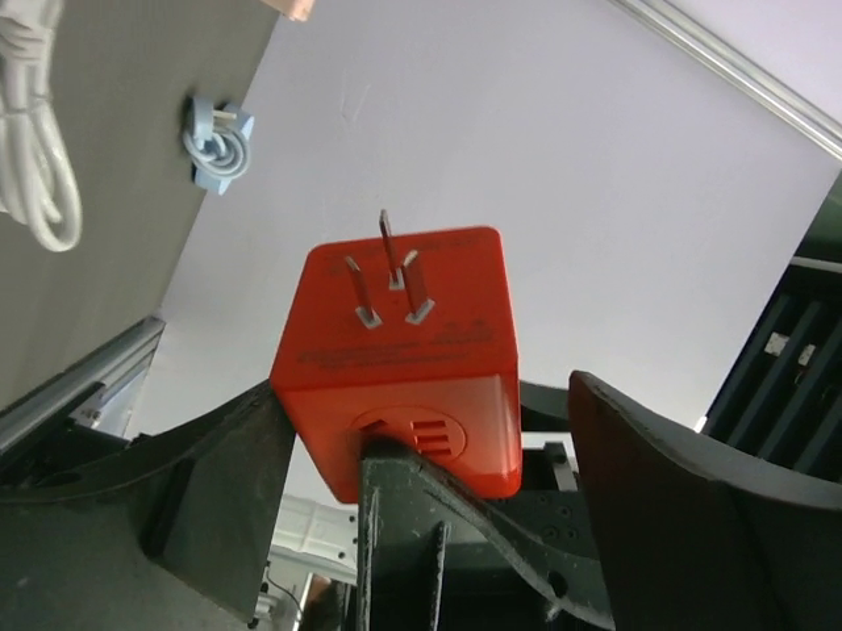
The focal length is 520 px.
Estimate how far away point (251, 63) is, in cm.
61.4
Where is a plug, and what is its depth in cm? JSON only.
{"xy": [399, 347], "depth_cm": 12.4}
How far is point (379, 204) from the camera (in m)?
0.76
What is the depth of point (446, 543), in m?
0.15
